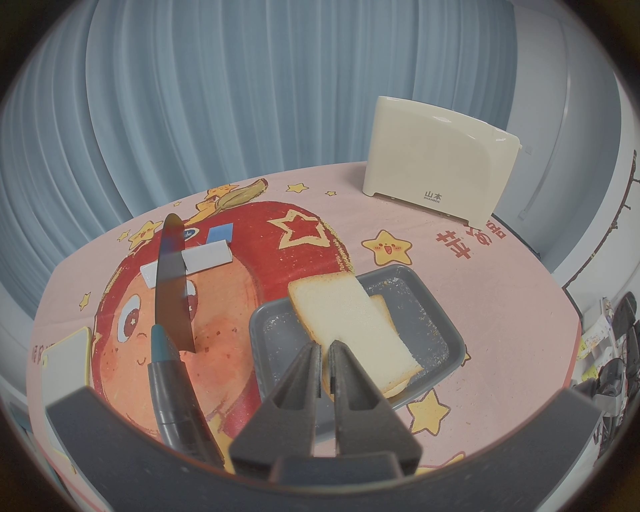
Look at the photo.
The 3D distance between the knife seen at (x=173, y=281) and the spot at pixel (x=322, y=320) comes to 132 mm.
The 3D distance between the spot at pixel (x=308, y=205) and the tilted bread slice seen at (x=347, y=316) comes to 212 mm.
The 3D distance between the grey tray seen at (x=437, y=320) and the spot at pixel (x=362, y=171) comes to 350 mm.
